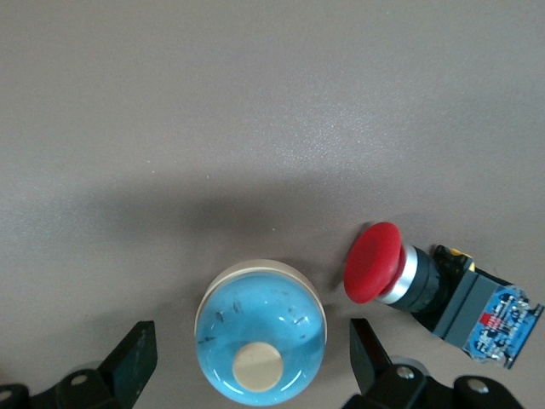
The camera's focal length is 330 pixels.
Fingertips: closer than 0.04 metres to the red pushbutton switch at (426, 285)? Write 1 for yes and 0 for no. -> 0
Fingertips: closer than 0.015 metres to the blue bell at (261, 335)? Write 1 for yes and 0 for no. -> 0
